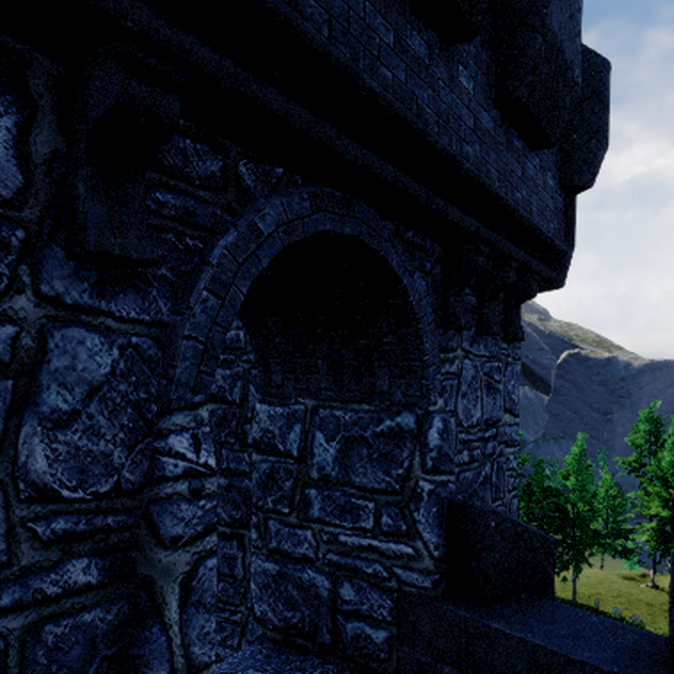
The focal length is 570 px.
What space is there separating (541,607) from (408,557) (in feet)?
4.19

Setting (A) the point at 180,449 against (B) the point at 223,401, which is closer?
(A) the point at 180,449

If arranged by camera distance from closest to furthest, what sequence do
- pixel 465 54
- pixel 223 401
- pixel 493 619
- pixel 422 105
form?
pixel 422 105
pixel 493 619
pixel 465 54
pixel 223 401

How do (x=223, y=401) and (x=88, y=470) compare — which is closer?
(x=88, y=470)

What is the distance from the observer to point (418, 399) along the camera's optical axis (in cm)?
544

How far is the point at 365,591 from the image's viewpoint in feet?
18.4

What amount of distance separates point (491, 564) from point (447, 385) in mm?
1820

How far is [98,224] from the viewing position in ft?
7.98

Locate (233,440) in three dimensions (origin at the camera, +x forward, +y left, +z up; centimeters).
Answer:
(894, 164, -167)

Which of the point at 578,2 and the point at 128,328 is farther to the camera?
the point at 578,2

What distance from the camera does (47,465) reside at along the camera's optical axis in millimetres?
2374

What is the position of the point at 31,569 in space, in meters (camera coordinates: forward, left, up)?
(2.29, 1.27, -0.98)

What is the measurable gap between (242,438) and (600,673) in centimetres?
600

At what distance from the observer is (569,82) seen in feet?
20.7

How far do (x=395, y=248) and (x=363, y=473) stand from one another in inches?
91.8

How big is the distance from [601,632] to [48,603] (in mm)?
4288

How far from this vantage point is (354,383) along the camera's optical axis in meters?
5.83

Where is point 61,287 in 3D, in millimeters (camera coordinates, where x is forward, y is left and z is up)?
(2470, 1185, 203)

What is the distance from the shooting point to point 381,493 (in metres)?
5.60

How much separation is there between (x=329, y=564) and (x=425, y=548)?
116 centimetres

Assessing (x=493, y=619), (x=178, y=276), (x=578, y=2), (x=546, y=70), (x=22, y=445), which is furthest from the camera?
(x=578, y=2)

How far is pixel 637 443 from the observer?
42.1m

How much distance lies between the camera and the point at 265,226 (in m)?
3.46
